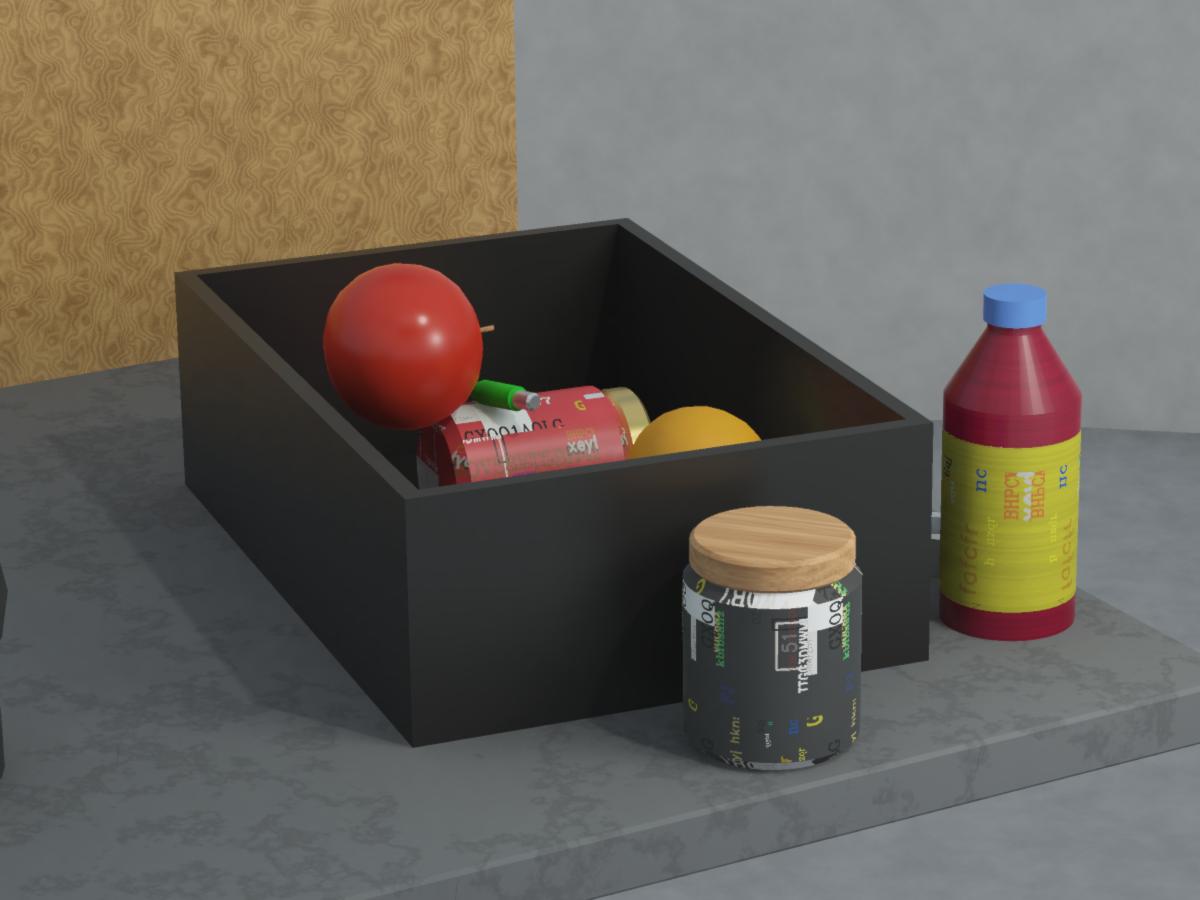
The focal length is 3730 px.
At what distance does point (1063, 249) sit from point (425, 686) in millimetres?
2708

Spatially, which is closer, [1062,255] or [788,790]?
[788,790]

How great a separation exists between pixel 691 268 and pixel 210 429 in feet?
0.878

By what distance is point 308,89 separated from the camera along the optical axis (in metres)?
2.278

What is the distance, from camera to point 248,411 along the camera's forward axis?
1.880m

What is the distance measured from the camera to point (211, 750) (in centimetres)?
169.1

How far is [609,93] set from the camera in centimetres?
434.0

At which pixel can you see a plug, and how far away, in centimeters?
(505, 396), 187.6 centimeters

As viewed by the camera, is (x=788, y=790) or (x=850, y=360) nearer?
(x=788, y=790)

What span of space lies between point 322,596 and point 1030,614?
341 mm

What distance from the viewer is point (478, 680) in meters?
1.693

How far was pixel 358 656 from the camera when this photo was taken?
1.753 meters

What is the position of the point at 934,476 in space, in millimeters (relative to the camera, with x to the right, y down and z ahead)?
(377, 30, 4213)

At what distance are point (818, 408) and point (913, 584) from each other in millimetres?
120

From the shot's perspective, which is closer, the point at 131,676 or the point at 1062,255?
the point at 131,676

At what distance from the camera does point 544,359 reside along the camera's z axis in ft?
6.795

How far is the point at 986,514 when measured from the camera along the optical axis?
1.783m

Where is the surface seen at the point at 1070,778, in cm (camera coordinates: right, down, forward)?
(43.3, 30.3, 344.0)
